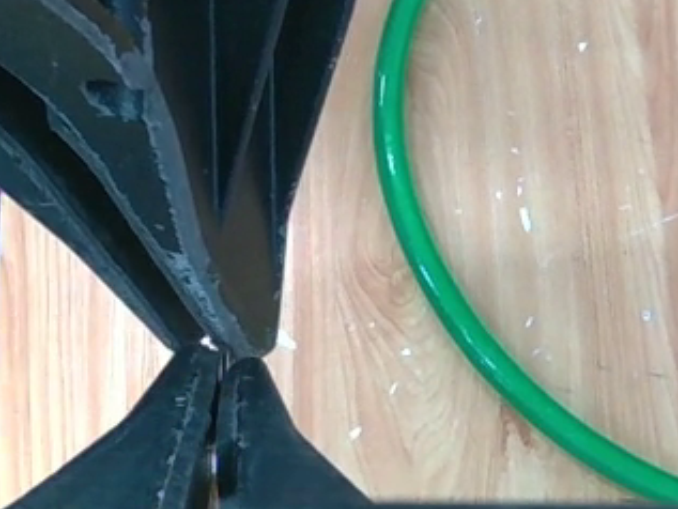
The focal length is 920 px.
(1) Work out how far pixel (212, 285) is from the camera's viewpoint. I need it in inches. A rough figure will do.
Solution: 6
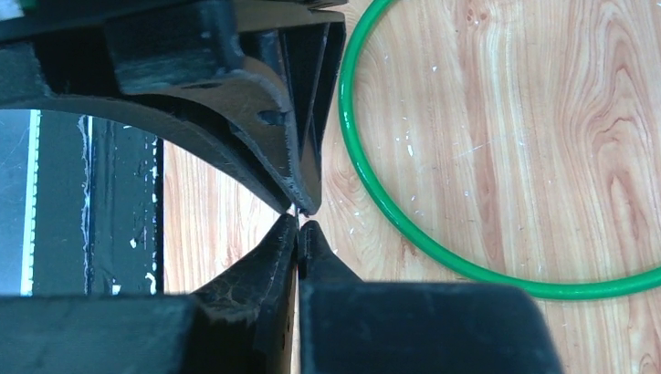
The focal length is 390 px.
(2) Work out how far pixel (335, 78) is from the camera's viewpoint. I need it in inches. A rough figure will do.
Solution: 6
